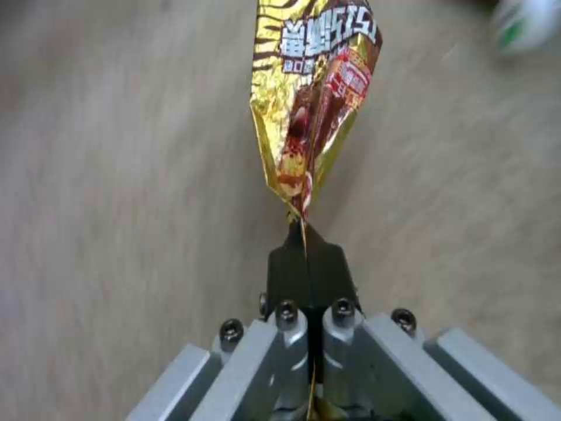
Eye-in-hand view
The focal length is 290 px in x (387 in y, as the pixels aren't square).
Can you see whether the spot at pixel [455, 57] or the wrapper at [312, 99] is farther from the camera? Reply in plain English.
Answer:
When the spot at pixel [455, 57] and the wrapper at [312, 99] are compared by camera distance, the farther is the spot at pixel [455, 57].
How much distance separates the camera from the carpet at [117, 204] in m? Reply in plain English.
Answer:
The z-distance from the camera to the carpet at [117, 204] is 0.175 meters.
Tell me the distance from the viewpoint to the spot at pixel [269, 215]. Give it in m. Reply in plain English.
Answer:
The range from the camera to the spot at pixel [269, 215] is 0.168 meters.
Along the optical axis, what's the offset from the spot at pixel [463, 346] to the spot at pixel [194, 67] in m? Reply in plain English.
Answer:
Measured from the camera, the spot at pixel [194, 67] sits behind the spot at pixel [463, 346] by 0.148 meters.
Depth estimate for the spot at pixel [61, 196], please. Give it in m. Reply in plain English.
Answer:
From the viewpoint of this photo, the spot at pixel [61, 196] is 0.180 meters away.
